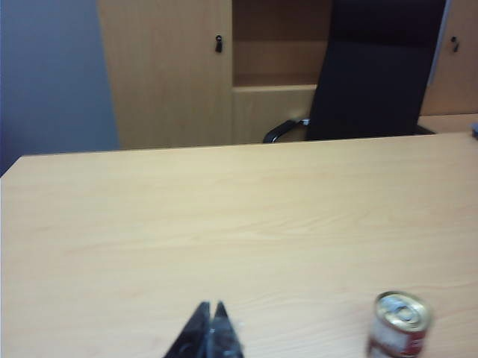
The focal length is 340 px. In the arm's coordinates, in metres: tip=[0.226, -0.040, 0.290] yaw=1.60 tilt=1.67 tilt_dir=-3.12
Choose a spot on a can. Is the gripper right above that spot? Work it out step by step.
Can: at (402, 320)
Where the gripper would land: below the picture
Offset right in the picture ≈ 0.168 m
Offset up in the picture ≈ 0.192 m
Picture right, in the arm's axes = (cos(yaw), sin(yaw)) = (cos(1.60), sin(1.60)) = (-0.029, 1.000)
Picture up, in the arm's axes = (-sin(yaw), cos(yaw)) = (-1.000, -0.029)
Move = offset right * picture right + offset up * picture up = 0.168 * (-0.029, 1.000) + 0.192 * (-1.000, -0.029) = (-0.197, 0.162) m
Target = tip + move = (0.226, -0.040) + (-0.197, 0.162) = (0.029, 0.122) m
Distance to move = sqrt((-0.197)^2 + 0.162^2) = 0.255 m
Lined up (within 0.02 m)? 0.255 >= 0.02, so no
